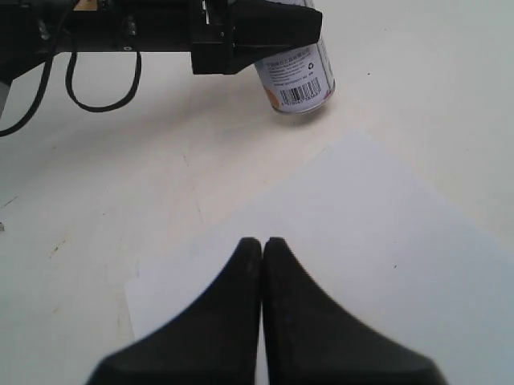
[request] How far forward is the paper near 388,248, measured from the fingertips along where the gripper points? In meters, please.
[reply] 0.117
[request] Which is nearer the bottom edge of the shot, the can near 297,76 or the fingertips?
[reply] the fingertips
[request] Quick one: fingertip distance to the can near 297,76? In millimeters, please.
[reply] 241
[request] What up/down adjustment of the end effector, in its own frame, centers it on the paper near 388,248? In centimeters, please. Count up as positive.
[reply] -5.6
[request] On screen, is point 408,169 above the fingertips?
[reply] yes
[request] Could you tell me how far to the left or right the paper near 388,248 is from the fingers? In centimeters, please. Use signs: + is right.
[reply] 8.3
